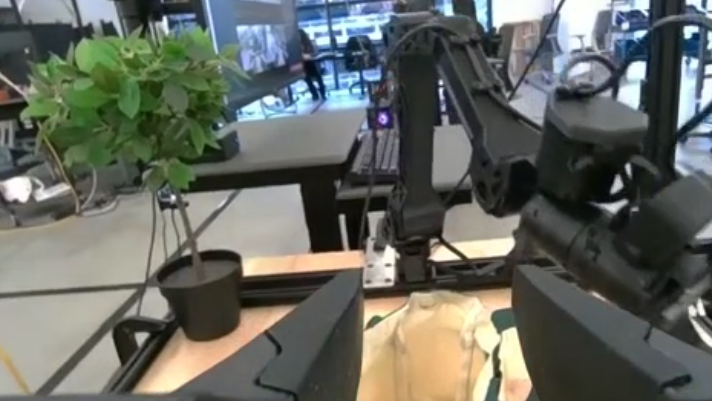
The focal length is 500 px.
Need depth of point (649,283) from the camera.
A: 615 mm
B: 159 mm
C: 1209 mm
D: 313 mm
D
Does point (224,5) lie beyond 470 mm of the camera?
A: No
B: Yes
B
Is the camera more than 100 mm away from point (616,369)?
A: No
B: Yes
A
